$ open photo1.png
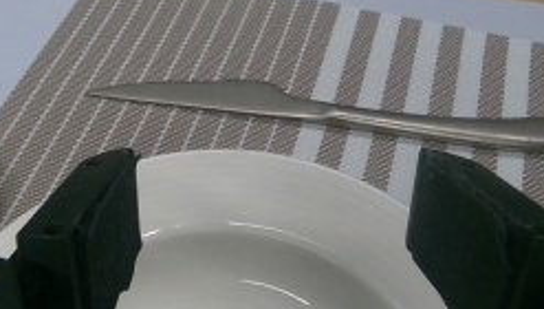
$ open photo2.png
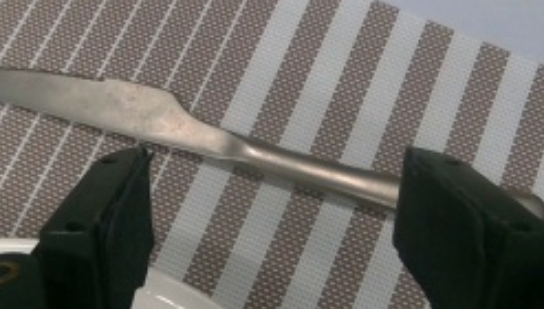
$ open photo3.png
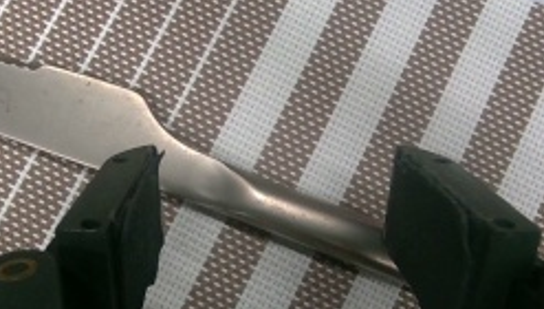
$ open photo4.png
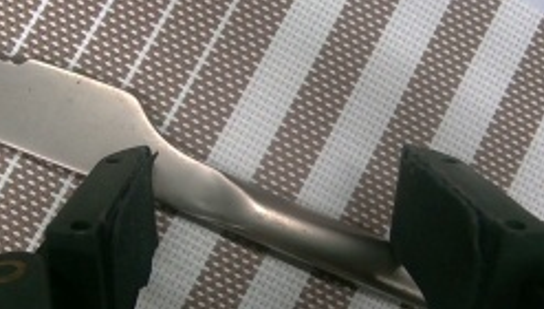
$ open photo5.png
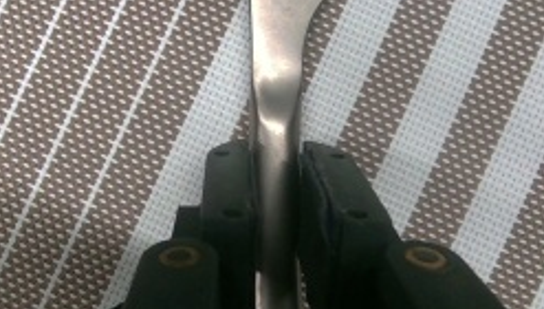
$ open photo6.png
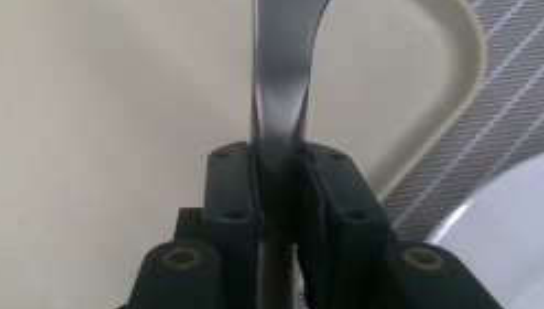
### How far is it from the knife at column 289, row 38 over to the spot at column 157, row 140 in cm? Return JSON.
{"estimate_cm": 9.7}

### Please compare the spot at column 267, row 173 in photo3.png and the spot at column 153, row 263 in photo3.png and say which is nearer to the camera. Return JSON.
{"estimate": "spot at column 153, row 263 in photo3.png"}

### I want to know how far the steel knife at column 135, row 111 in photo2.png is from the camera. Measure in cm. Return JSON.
{"estimate_cm": 17.1}

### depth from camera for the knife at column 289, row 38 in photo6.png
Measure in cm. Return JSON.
{"estimate_cm": 10.0}

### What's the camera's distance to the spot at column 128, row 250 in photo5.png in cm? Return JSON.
{"estimate_cm": 10.6}

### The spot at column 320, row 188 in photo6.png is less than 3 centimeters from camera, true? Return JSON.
{"estimate": false}

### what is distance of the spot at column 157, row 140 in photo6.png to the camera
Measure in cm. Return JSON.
{"estimate_cm": 18.2}

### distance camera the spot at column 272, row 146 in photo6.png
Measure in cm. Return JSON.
{"estimate_cm": 9.2}

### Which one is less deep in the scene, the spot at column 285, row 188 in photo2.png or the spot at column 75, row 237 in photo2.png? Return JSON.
{"estimate": "spot at column 75, row 237 in photo2.png"}

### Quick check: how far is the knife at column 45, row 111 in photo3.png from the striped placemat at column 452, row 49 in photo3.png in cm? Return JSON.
{"estimate_cm": 10.3}

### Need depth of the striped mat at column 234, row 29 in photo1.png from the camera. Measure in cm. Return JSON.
{"estimate_cm": 26.8}

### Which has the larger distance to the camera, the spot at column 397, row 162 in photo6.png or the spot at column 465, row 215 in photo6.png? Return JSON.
{"estimate": "spot at column 397, row 162 in photo6.png"}

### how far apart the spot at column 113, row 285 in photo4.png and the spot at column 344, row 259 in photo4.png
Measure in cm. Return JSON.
{"estimate_cm": 5.7}

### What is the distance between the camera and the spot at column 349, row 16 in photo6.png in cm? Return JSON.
{"estimate_cm": 19.9}

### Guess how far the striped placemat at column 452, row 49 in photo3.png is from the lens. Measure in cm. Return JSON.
{"estimate_cm": 12.6}

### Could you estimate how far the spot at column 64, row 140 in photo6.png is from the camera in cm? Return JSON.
{"estimate_cm": 18.0}

